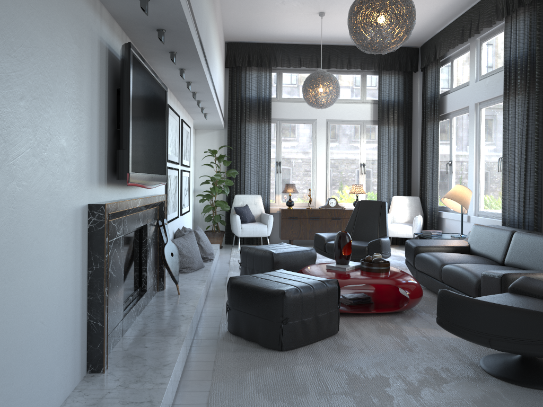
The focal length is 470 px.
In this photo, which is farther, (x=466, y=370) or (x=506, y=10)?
(x=506, y=10)

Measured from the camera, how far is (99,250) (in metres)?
2.12

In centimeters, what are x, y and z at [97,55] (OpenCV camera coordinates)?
(-83, -61, 223)

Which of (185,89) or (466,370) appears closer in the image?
(466,370)

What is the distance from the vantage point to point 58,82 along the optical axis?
5.77 feet

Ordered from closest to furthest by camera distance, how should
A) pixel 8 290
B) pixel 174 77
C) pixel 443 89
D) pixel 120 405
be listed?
pixel 8 290 < pixel 120 405 < pixel 174 77 < pixel 443 89

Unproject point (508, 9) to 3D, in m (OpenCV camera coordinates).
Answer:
(2.62, -1.93, 5.18)

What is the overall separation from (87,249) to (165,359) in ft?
2.19

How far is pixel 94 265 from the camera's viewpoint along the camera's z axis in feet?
6.95

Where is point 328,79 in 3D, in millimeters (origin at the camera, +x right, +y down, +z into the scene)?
(743, -1368, 6121)

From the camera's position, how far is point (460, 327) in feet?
8.01

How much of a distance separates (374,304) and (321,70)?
345 centimetres

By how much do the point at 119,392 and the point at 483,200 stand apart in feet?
17.5

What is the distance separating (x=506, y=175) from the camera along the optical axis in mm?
5237

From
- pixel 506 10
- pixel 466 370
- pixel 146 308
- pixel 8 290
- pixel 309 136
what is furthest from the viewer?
pixel 309 136

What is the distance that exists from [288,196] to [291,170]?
1.43ft

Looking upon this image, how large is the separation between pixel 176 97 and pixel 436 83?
4237mm

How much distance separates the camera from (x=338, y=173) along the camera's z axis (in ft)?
25.9

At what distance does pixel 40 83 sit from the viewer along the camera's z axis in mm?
1601

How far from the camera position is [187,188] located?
5.85 m

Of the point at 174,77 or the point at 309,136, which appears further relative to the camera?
the point at 309,136

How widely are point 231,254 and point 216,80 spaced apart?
2.51 meters

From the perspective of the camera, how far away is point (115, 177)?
8.45 ft
